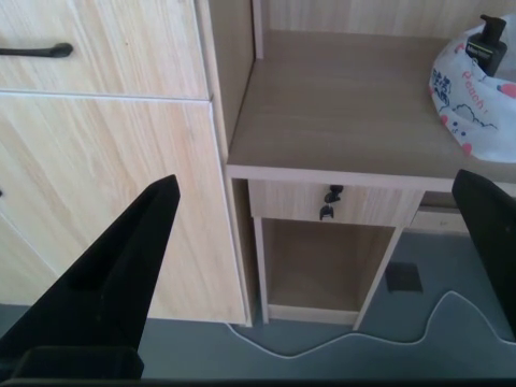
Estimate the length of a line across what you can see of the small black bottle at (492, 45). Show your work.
Real size: about 6.0 cm
Opposite edges: (471, 35), (505, 52)
Size in the image = sqrt((505 - 471)^2 + (52 - 35)^2) = 38 px
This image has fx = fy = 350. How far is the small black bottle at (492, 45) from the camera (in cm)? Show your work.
Distance = focal length * real size / size in the image = 350 * 6.0 / 38 = 55.3 cm
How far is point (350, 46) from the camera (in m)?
0.733
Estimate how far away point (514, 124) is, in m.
0.490
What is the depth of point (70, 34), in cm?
38.3
